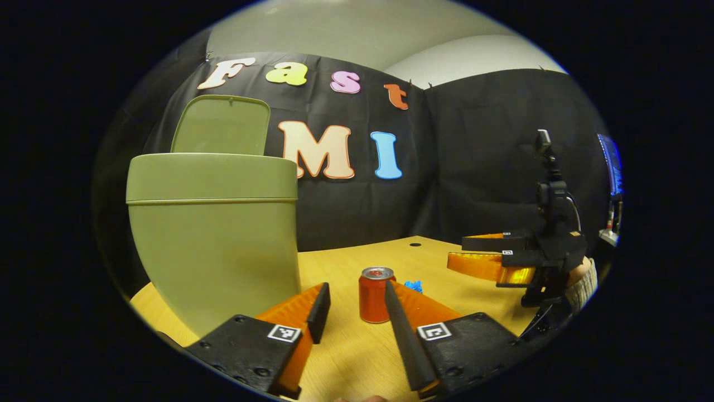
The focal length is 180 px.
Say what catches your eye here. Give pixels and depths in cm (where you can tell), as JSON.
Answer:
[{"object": "knit sleeve", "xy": [586, 287]}, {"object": "lid", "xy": [221, 124], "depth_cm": 22.0}, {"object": "can", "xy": [375, 293], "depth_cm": 21.9}]

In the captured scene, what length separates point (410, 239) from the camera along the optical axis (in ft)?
2.993

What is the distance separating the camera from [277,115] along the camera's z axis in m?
0.627

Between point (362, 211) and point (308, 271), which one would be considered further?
point (362, 211)

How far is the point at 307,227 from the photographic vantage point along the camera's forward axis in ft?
2.342

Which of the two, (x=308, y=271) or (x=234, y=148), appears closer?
(x=234, y=148)

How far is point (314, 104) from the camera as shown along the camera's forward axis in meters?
0.701

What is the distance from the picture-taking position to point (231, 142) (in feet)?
0.791

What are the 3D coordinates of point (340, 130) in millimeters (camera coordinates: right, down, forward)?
(-68, -395, 764)

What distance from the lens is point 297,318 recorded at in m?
0.079

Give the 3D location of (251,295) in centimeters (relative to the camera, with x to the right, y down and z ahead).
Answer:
(-10.3, 10.2, 13.6)

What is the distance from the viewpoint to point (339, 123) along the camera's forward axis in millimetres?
760

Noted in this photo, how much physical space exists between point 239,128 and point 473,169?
105.8 cm

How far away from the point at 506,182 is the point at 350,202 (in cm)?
85.2

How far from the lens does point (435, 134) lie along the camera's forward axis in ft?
3.421

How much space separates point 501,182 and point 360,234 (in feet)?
2.691

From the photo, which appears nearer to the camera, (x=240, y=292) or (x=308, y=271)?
(x=240, y=292)

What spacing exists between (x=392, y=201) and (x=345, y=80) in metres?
0.827
